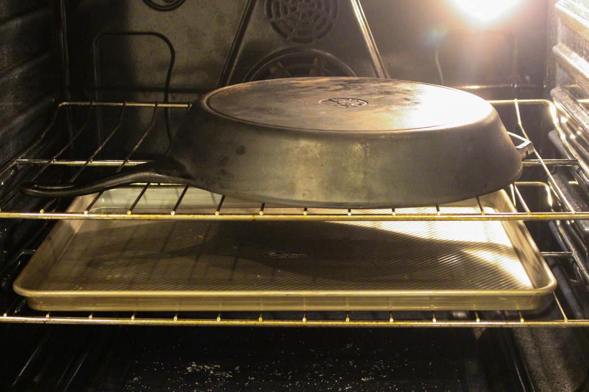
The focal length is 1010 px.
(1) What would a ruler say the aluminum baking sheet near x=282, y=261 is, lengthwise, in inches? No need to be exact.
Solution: About 19 inches.
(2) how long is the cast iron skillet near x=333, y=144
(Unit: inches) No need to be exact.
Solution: 16 inches end to end.
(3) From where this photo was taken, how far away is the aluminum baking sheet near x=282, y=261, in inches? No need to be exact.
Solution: Approximately 37 inches.
